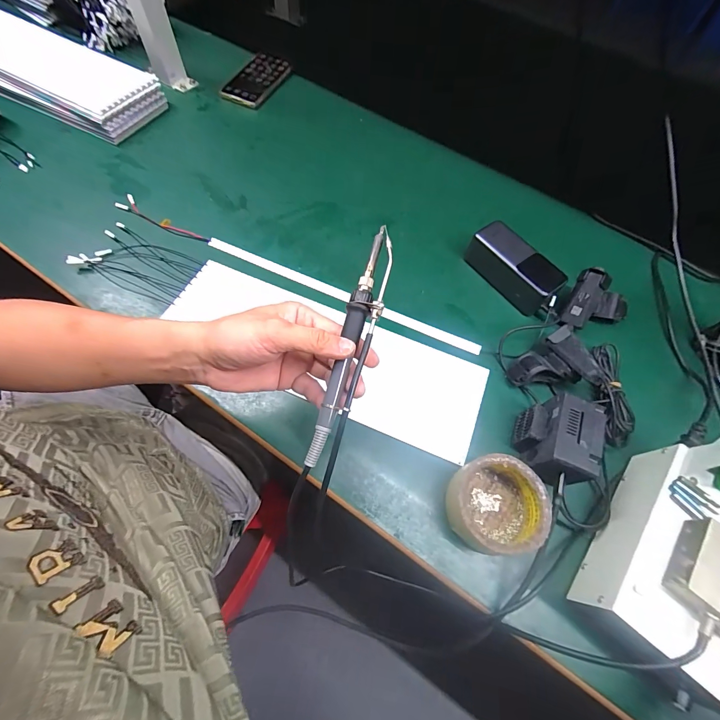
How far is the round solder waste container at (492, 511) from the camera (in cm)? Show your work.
Opposite edges: (444, 504), (552, 504)
Real size across the view ≈ 10.9 cm
Apparent size = 552 − 444 = 108 px
Focal length ≈ 350 px
Distance = focal length × real size ÷ apparent size = 350 × 10.9 ÷ 108 = 35.3 cm
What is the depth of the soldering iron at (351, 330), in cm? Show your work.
Opposite edges: (388, 239), (307, 472)
Real size across the view ≈ 20.4 cm
Apparent size = √((388 − 307)² + (472 − 239)²) = 247 px
Distance = focal length × real size ÷ apparent size = 350 × 20.4 ÷ 247 = 28.9 cm
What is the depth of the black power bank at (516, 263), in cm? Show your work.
Opposite edges: (474, 233), (550, 299)
Real size across the view ≈ 14.1 cm
Apparent size = √((550 − 474)² + (299 − 233)²) = 101 px
Distance = focal length × real size ÷ apparent size = 350 × 14.1 ÷ 101 = 48.9 cm
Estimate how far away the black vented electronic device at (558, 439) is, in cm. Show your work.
Opposite edges: (511, 439), (605, 439)
Real size across the view ≈ 9.9 cm
Apparent size = 605 − 511 = 94 px
Distance = focal length × real size ÷ apparent size = 350 × 9.9 ÷ 94 = 36.9 cm
